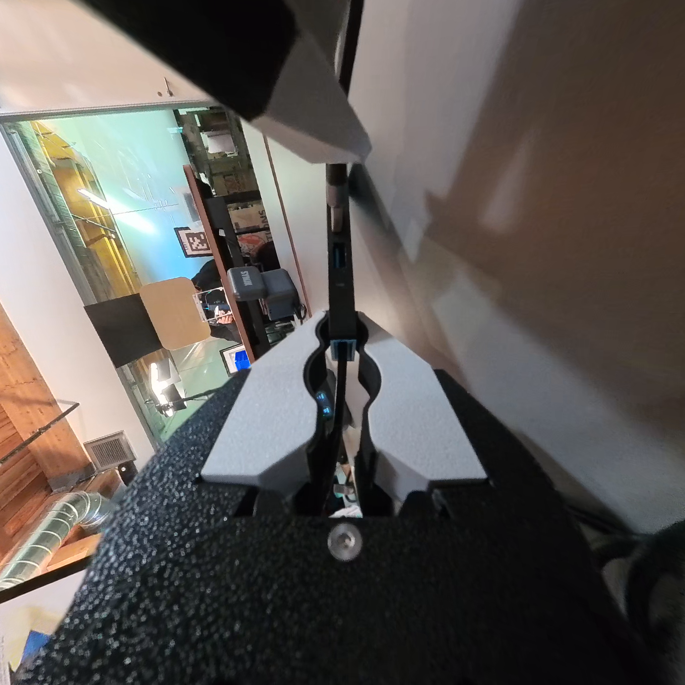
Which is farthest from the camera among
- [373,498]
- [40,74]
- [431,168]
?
[40,74]

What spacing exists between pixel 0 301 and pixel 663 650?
14.715ft

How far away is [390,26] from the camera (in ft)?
0.33

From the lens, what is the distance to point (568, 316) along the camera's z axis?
0.07 m

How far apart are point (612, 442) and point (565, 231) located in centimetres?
5.3

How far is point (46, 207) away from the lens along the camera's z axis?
2905mm

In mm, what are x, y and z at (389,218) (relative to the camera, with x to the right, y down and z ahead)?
(22, -59, 136)

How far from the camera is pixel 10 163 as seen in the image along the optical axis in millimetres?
2704

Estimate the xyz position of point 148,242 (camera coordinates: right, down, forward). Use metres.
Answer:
(-2.193, -1.130, 3.244)

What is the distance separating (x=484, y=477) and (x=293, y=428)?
0.05 m

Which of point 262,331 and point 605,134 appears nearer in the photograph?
point 605,134

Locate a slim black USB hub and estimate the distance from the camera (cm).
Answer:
[340,282], 11.6 cm

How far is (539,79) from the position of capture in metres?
0.06

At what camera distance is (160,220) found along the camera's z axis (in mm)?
3243

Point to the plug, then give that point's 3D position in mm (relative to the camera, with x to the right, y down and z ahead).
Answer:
(336, 200), at (-2, -57, 116)

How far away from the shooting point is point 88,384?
323.7 cm

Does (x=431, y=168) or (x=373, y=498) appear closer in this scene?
(x=431, y=168)

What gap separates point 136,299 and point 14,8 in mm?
3603

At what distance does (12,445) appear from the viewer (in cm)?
293.6
